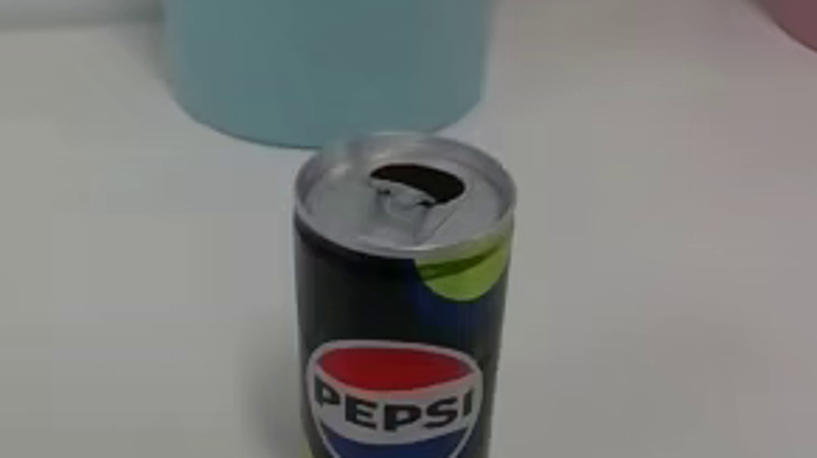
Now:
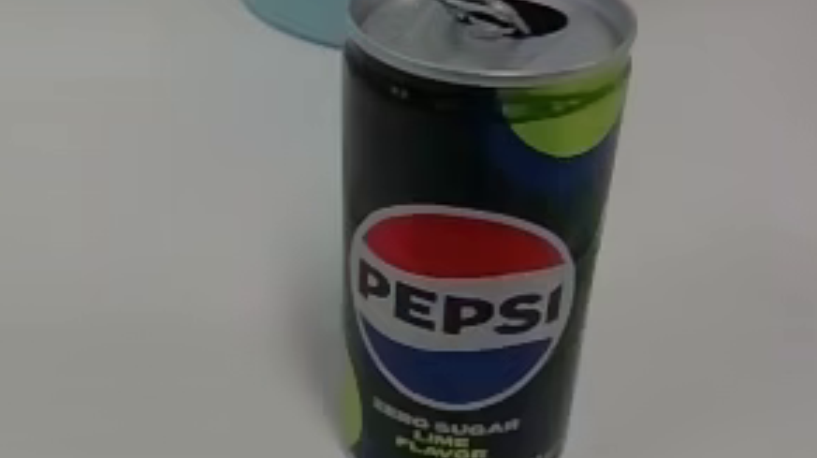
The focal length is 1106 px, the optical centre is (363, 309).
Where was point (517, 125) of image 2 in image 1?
[431, 281]
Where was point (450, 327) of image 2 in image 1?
[389, 426]
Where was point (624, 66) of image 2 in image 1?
[509, 226]
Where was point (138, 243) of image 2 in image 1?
[114, 344]
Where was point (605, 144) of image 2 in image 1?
[498, 285]
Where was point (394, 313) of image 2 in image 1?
[345, 418]
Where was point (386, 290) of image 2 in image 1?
[337, 401]
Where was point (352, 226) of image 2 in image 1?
[307, 352]
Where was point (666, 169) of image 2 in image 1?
[557, 246]
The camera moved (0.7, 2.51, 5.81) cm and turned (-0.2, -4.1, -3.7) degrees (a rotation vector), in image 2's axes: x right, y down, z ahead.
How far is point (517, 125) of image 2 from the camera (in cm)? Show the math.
Match in image 1: (431, 281)
Lens distortion: small
Corrected for the turn = (431, 281) rotated by (0.2, 4.1, 3.7) degrees = (513, 284)
Shift in y = 284 − 125 = 159 px
Pixels from centre = 284 − 309 = -25 px
Depth = (focal length × move down − pixels from centre × move ahead) ÷ shift = (1106 × 2.51 − (-25) × 5.81) ÷ 159 = (2776.06 − (-145.25)) ÷ 159 = 2921.31 ÷ 159 = 18.4 cm
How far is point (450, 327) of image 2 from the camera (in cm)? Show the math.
Match in image 1: (389, 426)
Lens distortion: small
Corrected for the turn = (389, 426) rotated by (0.2, 4.1, 3.7) degrees = (461, 427)
Shift in y = 427 − 327 = 100 px
Pixels from centre = 427 − 309 = 118 px
Depth = (focal length × move down − pixels from centre × move ahead) ÷ shift = (1106 × 2.51 − 118 × 5.81) ÷ 100 = (2776.06 − 685.58) ÷ 100 = 2090.48 ÷ 100 = 20.9 cm
